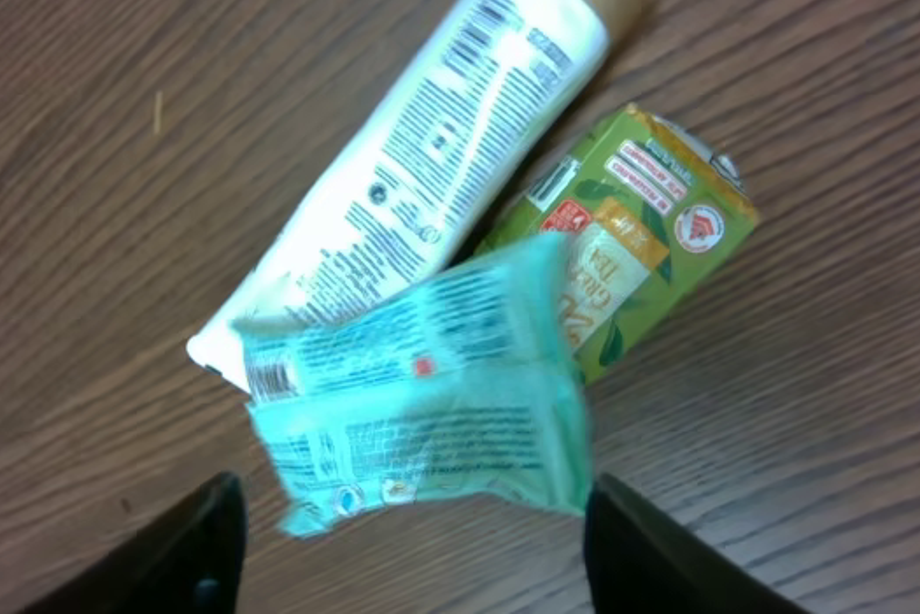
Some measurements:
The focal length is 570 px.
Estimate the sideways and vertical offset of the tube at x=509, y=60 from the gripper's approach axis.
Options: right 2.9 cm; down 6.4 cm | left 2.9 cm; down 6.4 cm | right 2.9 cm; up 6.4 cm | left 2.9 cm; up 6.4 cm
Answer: right 2.9 cm; up 6.4 cm
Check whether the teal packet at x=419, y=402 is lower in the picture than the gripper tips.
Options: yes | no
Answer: no
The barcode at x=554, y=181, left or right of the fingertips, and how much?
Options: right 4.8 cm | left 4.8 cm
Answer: right 4.8 cm
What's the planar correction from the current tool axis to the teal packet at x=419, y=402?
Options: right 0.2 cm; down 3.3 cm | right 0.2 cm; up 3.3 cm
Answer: right 0.2 cm; down 3.3 cm
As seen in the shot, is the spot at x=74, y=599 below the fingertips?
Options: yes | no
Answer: yes
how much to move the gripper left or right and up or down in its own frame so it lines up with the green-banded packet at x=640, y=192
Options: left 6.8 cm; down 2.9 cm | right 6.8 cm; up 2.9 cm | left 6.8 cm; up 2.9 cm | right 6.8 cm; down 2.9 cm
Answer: right 6.8 cm; up 2.9 cm
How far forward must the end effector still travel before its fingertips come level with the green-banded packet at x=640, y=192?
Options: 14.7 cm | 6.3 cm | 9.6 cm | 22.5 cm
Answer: 9.6 cm
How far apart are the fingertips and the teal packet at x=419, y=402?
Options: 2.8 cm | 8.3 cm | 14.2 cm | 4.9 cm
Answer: 8.3 cm
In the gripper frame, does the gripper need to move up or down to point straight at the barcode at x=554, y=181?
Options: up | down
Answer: up
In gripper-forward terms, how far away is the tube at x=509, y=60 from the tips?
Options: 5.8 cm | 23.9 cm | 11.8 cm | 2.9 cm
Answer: 11.8 cm
